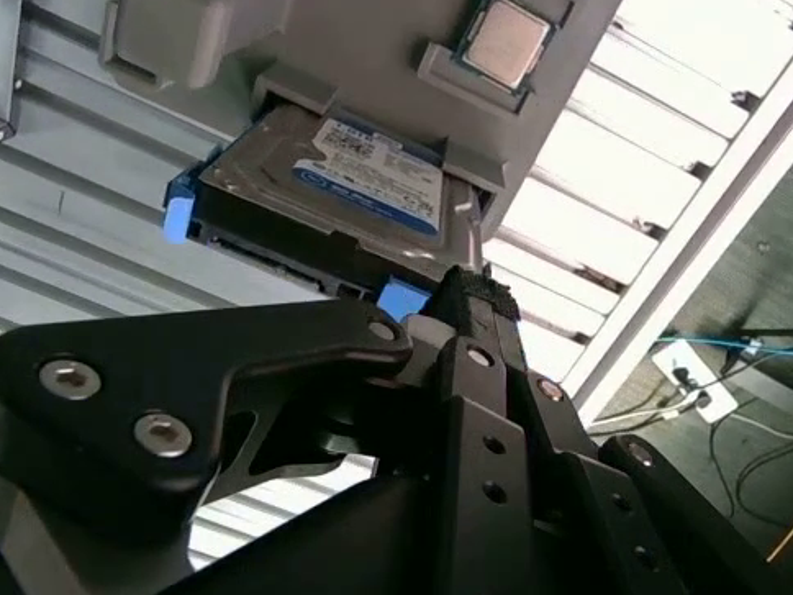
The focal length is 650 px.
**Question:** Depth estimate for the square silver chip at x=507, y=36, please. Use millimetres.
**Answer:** The distance between the lens and the square silver chip at x=507, y=36 is 302 mm.

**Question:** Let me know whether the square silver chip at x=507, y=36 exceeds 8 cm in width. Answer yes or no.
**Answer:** No

